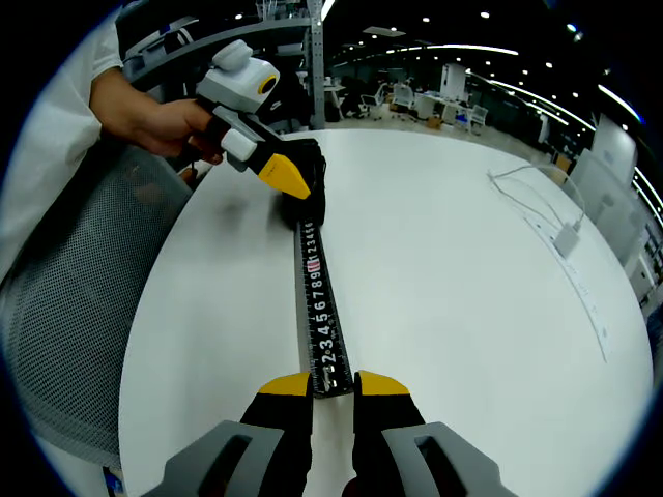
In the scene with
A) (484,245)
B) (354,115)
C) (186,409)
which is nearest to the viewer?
(186,409)

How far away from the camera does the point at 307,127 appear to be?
0.918 meters

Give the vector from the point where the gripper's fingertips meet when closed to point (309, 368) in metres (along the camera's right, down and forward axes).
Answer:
(-0.021, 0.010, 0.013)

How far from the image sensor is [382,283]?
0.614 feet

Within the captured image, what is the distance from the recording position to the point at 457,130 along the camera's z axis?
2.947m

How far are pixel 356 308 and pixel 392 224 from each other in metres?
0.117

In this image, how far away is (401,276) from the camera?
0.628ft

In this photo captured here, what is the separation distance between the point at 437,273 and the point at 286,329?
14.6 cm

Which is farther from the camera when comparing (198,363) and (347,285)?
(347,285)

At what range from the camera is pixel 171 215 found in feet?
0.907

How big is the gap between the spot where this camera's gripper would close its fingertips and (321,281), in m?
0.059

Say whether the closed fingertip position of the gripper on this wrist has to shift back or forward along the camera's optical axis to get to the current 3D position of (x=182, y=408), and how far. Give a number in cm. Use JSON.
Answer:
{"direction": "back", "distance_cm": 1.9}

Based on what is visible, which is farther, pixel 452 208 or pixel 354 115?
pixel 354 115

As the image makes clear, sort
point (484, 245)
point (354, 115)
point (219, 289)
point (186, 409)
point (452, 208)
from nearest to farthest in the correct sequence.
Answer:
point (186, 409) → point (219, 289) → point (484, 245) → point (452, 208) → point (354, 115)

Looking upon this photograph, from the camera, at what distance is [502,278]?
0.190 meters

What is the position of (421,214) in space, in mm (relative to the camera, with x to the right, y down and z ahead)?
(109, -61, 255)

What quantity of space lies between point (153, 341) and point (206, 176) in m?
0.324

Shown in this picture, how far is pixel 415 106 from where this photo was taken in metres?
2.943

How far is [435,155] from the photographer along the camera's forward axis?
414mm

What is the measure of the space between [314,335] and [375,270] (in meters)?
0.092

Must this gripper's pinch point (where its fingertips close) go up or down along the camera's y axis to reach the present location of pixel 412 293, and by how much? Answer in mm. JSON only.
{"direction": "up", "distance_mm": 36}

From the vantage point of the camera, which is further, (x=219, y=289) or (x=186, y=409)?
(x=219, y=289)

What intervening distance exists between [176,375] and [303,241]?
161 millimetres

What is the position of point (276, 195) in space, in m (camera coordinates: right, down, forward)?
(-0.078, -0.093, 0.282)

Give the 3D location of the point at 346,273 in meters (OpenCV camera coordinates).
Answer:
(0.011, 0.009, 0.194)

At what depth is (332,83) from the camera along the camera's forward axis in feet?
9.492

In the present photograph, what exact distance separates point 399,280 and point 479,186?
30.1cm
